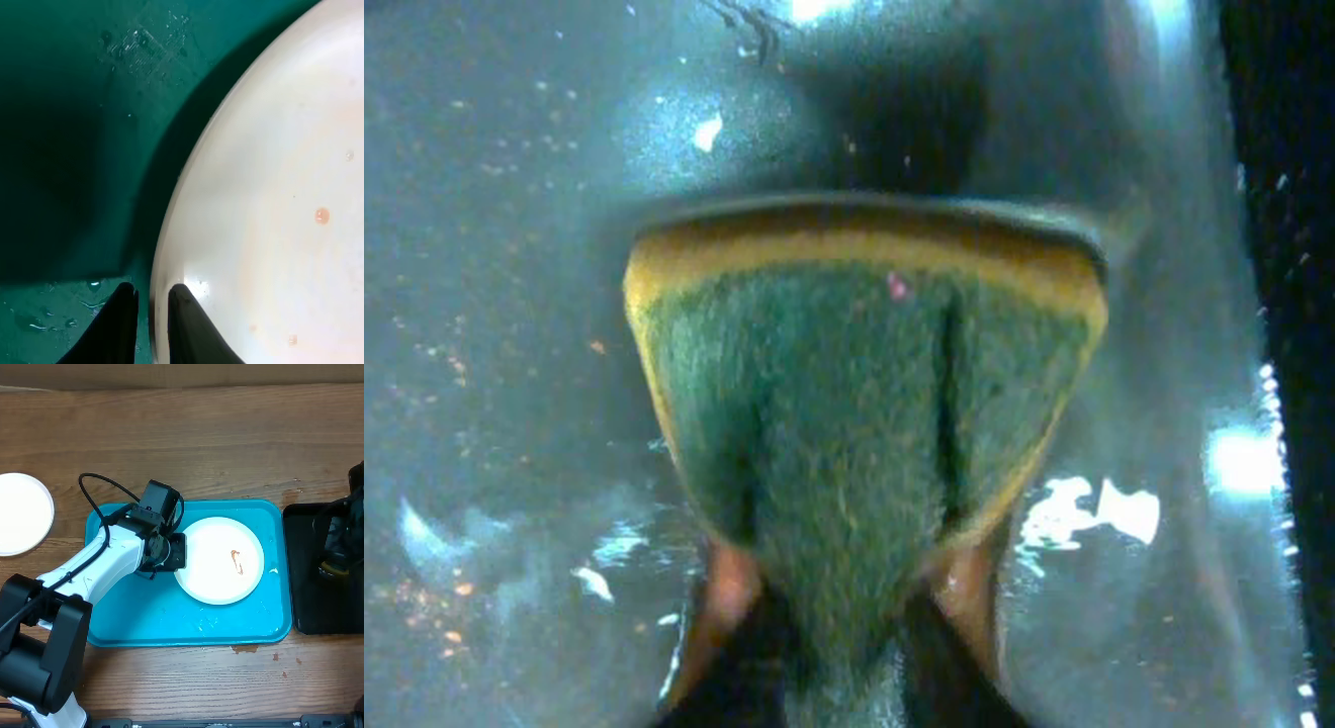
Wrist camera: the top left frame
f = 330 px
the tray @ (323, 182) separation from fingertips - 6.8cm
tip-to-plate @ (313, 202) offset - right: 5.5cm; up: 1.8cm; forward: 2.5cm
